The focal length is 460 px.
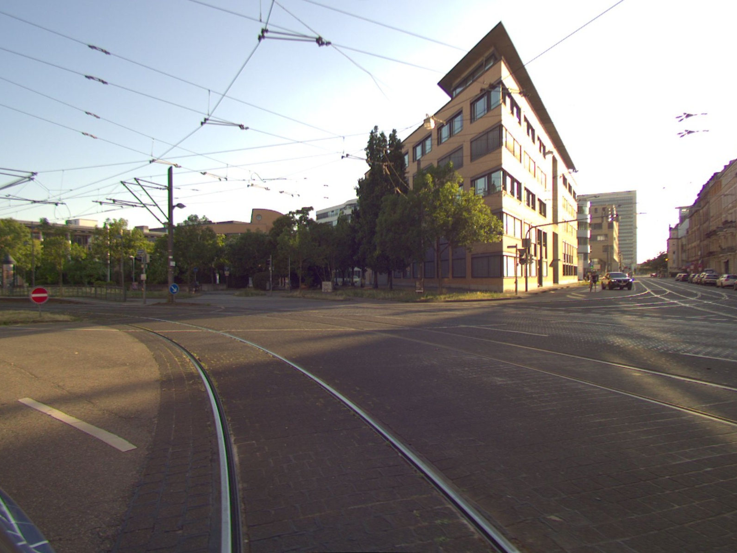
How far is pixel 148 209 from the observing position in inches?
1089

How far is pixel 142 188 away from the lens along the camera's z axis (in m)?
26.5

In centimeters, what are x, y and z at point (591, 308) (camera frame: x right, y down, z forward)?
(925, 126, 1910)

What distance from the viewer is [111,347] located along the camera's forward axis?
988cm

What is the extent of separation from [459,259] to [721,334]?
3490cm

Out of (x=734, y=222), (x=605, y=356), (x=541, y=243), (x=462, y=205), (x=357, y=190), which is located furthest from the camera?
(x=734, y=222)

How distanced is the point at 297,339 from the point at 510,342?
15.5ft

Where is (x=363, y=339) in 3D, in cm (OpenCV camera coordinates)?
(-12, 136, 1025)

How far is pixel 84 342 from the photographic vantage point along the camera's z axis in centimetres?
1069

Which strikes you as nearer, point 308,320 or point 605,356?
point 605,356

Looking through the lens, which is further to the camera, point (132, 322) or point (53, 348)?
point (132, 322)

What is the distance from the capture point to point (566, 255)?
3041 inches

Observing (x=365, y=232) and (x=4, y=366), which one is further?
(x=365, y=232)

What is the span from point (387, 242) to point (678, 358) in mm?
25609

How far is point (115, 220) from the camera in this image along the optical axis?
53.1m

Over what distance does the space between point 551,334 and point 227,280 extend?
187 ft

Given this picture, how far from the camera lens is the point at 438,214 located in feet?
99.0

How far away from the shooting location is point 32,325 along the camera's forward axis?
1540cm

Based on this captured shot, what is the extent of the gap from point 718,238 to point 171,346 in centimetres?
9361

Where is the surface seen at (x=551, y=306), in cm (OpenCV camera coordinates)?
(798, 128, 2005)

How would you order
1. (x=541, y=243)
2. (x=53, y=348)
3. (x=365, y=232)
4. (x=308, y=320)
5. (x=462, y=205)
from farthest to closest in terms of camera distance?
(x=541, y=243) → (x=365, y=232) → (x=462, y=205) → (x=308, y=320) → (x=53, y=348)

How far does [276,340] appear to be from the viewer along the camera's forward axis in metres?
10.4

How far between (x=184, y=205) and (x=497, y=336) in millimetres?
24260
